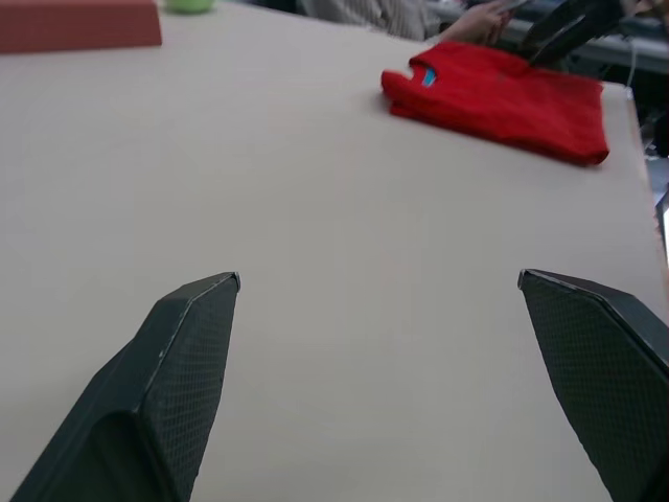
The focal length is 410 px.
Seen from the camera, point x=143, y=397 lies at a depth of 56 mm.
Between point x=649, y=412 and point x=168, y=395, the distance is 72 mm.
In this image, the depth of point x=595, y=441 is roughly 73 mm.
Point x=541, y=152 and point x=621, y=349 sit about 371 mm from each other.
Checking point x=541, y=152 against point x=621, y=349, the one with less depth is point x=621, y=349.
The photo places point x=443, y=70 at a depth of 484 mm.
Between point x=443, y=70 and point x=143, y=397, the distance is 511 mm.
